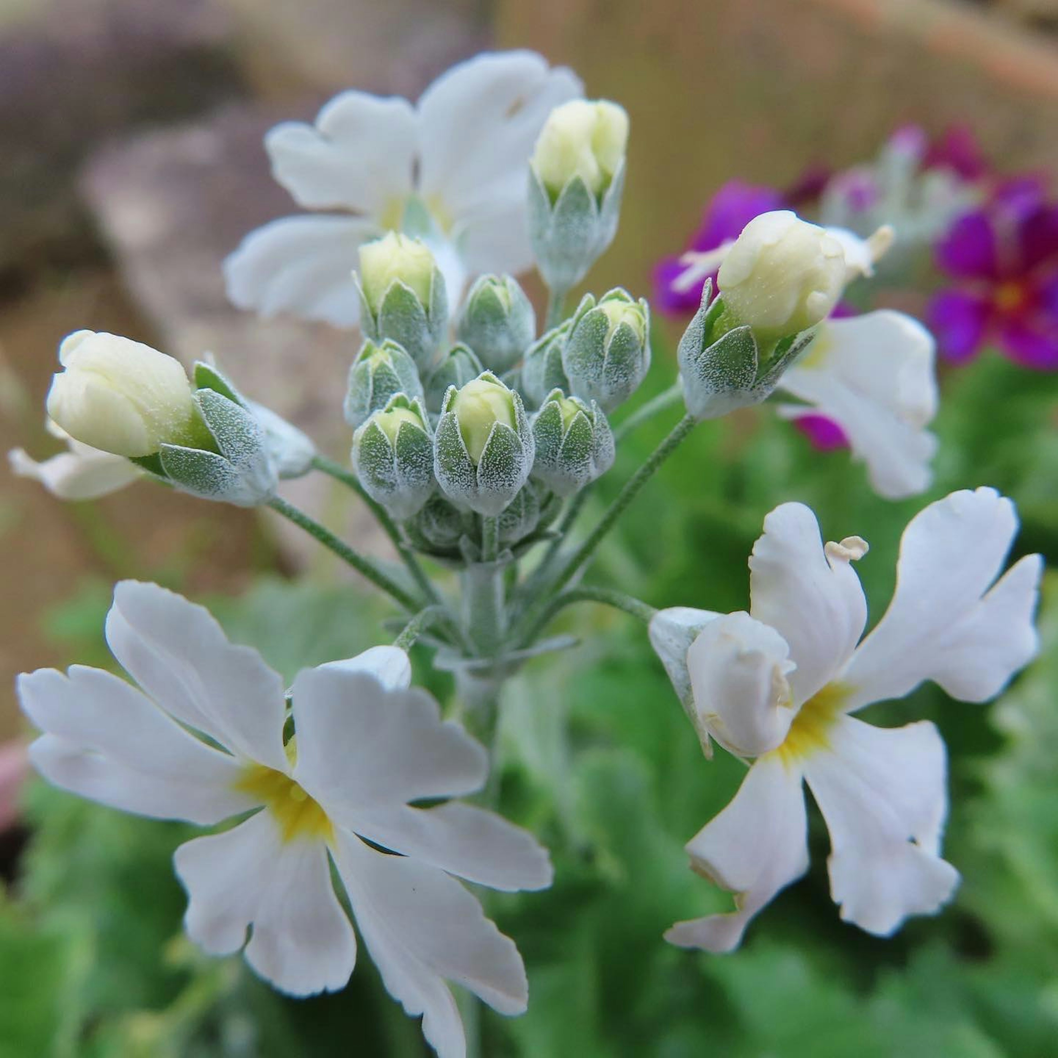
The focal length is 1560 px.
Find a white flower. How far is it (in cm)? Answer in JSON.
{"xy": [825, 698], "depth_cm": 7.1}
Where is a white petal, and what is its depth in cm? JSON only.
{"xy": [124, 748], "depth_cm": 6.5}
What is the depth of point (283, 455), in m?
0.075
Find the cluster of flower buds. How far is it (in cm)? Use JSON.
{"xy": [485, 398], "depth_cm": 6.7}
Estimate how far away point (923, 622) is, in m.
0.068
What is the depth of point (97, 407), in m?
0.066
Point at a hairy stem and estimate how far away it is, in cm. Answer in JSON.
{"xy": [610, 518], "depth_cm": 7.2}
